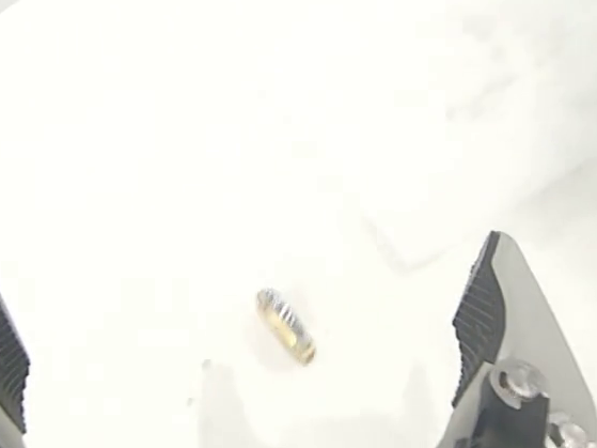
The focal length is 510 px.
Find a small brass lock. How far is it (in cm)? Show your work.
Location: (285, 326)
Endpoints: (260, 290), (311, 358)
Span in the image = sqrt((311 - 260)**2 + (358 - 290)**2) = 85 px
Physical span ~ 5.0 cm
Depth = focal length * physical span / span in the image = 510 * 5.0 / 85 = 30.0 cm
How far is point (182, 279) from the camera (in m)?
0.330
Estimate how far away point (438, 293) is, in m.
0.311
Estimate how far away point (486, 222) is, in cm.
32.2
